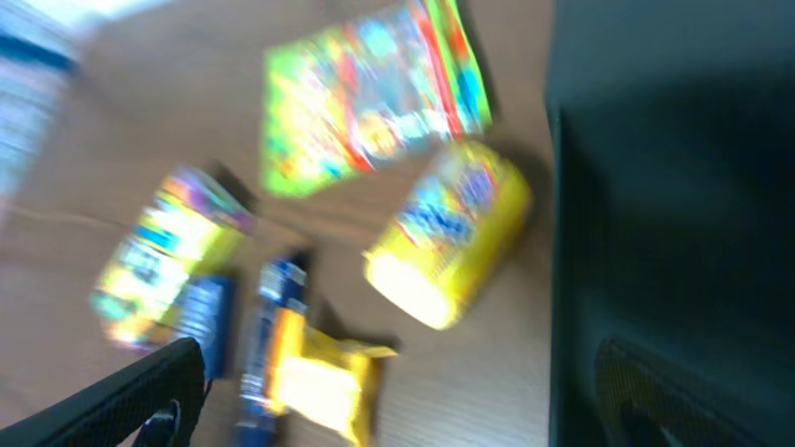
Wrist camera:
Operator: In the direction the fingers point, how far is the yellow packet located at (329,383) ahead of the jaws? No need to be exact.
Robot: 101 millimeters
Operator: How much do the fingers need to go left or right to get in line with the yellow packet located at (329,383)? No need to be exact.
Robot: left 38 millimeters
